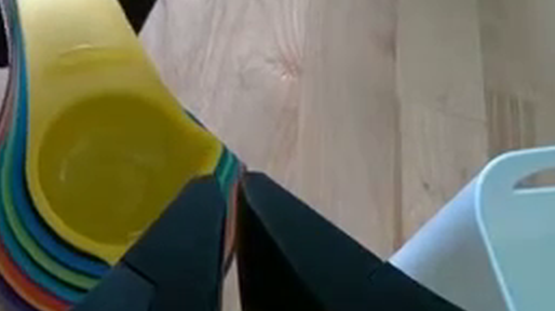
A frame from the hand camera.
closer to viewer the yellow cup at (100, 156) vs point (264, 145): yellow cup at (100, 156)
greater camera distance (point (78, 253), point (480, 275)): point (480, 275)
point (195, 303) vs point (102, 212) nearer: point (195, 303)
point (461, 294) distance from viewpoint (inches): 9.4
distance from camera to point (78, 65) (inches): 8.0
